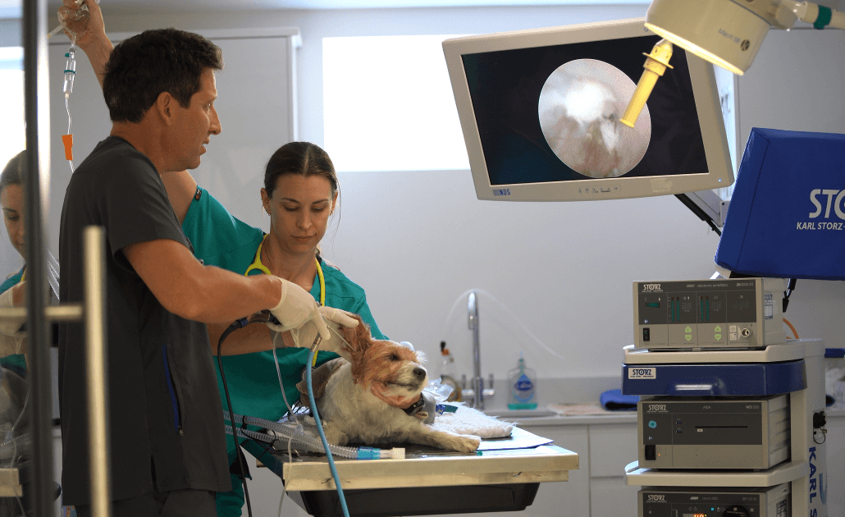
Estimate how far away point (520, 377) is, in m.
6.60
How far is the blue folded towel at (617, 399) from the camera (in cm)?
638.7
